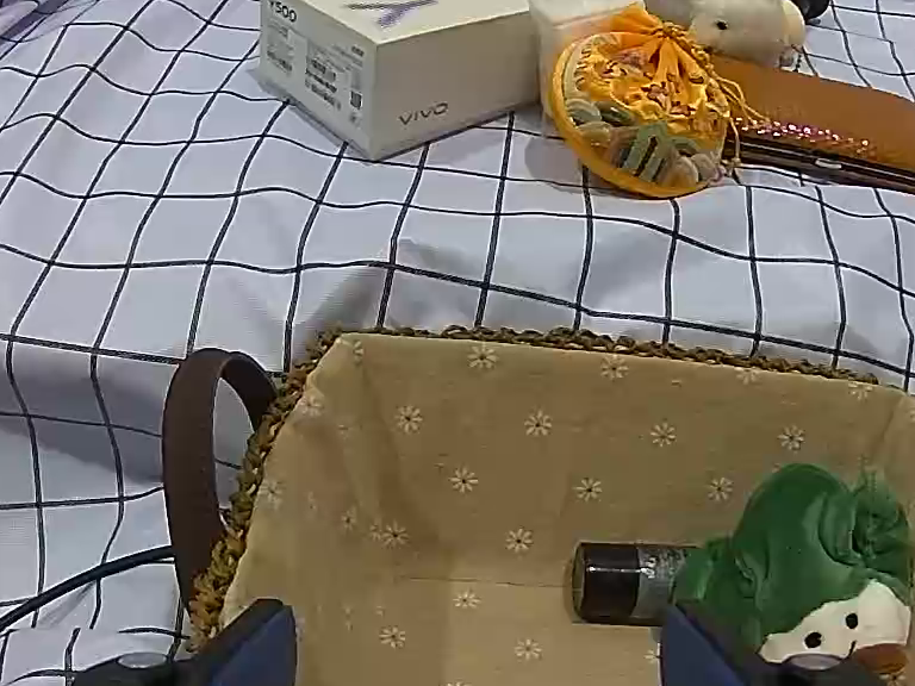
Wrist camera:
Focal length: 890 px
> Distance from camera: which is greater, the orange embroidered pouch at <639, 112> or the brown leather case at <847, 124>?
brown leather case
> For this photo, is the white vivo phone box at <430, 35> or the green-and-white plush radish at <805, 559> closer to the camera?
green-and-white plush radish
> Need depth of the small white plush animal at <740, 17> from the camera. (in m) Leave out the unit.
0.411
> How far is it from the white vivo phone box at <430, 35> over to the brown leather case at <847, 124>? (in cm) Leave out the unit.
20.6
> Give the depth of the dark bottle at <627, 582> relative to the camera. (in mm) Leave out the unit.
304
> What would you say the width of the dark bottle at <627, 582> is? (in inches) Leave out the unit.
1.5
